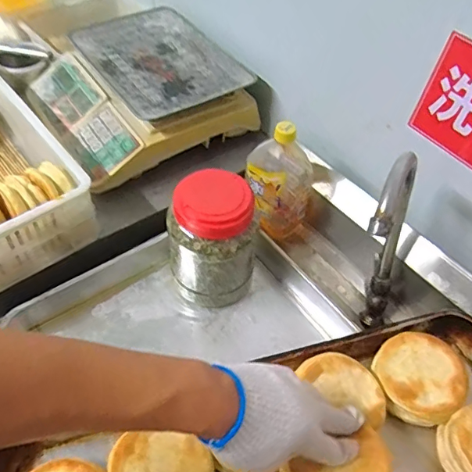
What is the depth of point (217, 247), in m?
0.622
